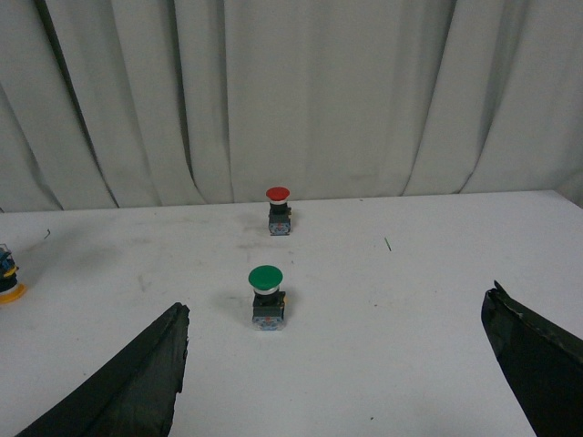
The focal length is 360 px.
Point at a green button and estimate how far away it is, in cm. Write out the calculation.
Position in the image: (264, 277)
Edges: (249, 282), (280, 272)
Span in pixels = sqrt((280 - 249)^2 + (282 - 272)^2) = 33 px
Actual span ≈ 3.6 cm
Depth = focal length * actual span / span in pixels = 360 * 3.6 / 33 = 39.3 cm
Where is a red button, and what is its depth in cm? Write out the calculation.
Position in the image: (278, 193)
Edges: (266, 193), (289, 193)
Span in pixels = 289 - 266 = 23 px
Actual span ≈ 3.7 cm
Depth = focal length * actual span / span in pixels = 360 * 3.7 / 23 = 57.9 cm
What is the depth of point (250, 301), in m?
0.48
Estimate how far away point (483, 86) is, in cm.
59.1
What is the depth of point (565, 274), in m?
0.51
